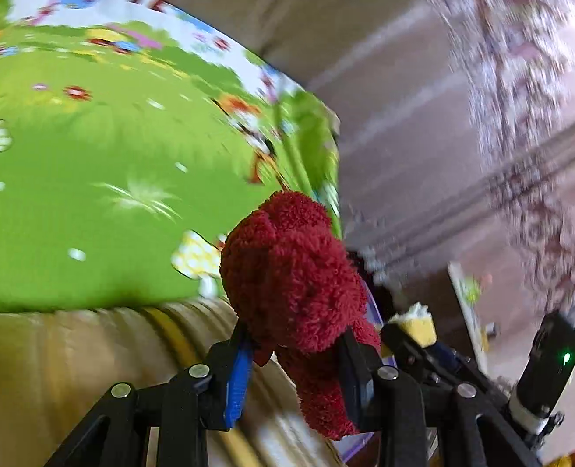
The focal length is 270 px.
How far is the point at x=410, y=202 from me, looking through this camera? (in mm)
About 1175 mm

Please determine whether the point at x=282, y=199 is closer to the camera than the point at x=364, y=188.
Yes

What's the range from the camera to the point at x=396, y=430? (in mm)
About 47 mm

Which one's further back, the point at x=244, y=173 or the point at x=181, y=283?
The point at x=244, y=173

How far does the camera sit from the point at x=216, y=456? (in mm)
About 102 mm

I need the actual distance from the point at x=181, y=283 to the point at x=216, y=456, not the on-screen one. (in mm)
About 176 mm

